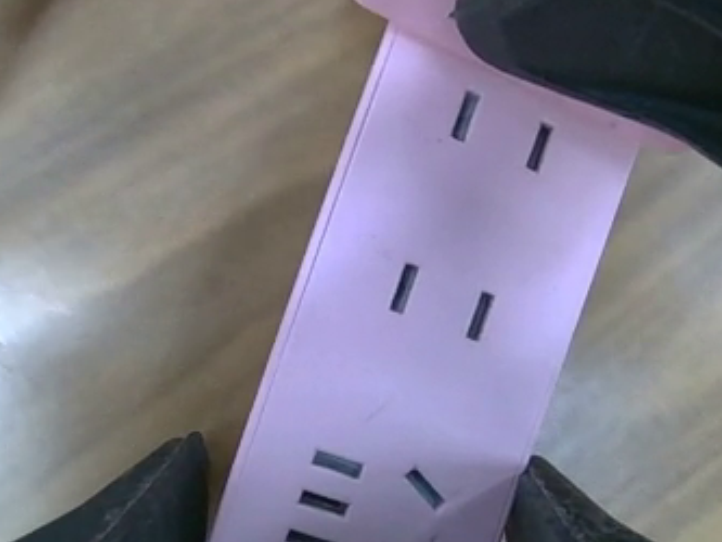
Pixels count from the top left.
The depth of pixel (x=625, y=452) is 16.8 cm.
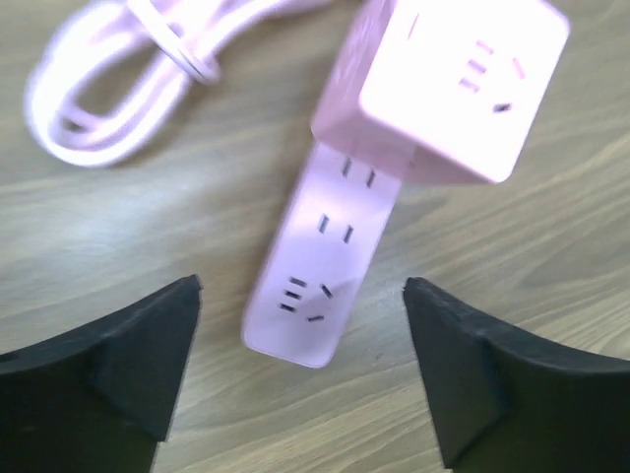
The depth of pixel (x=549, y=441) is 6.2 cm.
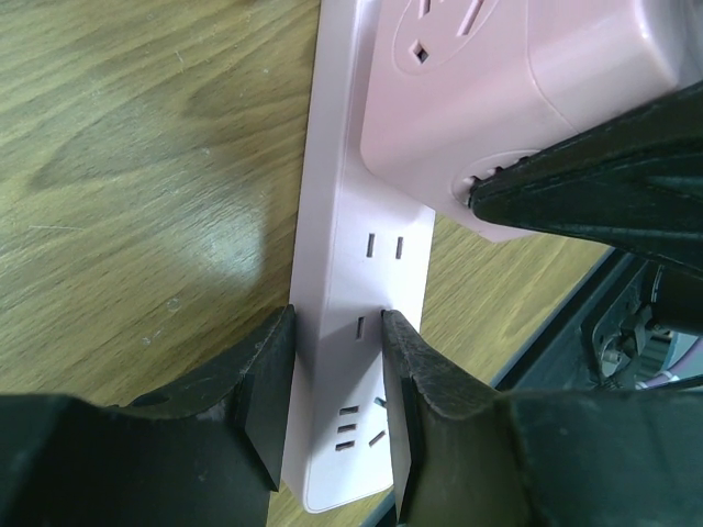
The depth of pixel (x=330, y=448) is 14.1 cm.
